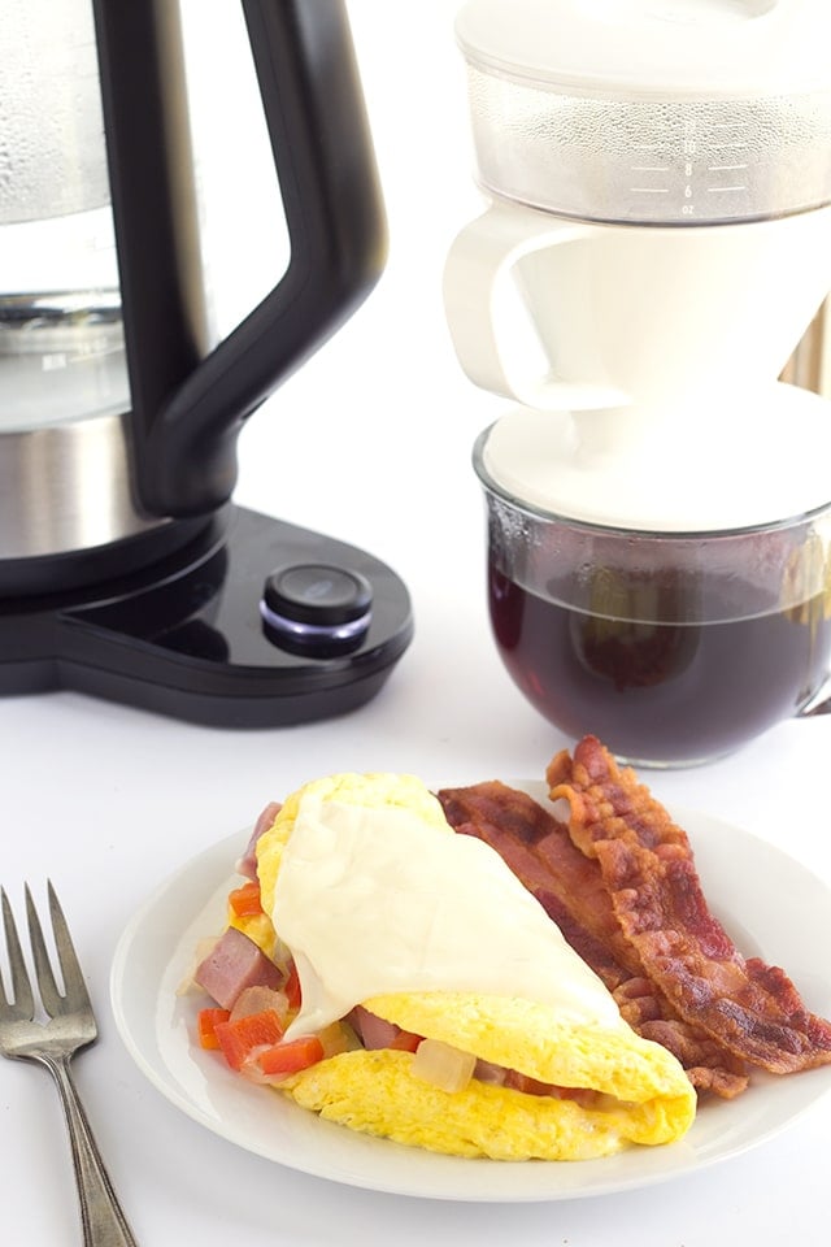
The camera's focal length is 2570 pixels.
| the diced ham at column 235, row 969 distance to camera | 27.3 in. |
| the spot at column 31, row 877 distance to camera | 30.9 in. |
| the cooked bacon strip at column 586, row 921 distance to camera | 28.4 in. |
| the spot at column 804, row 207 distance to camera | 29.0 in. |
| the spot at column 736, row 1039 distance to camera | 26.3 in. |
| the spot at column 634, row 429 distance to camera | 30.7 in. |
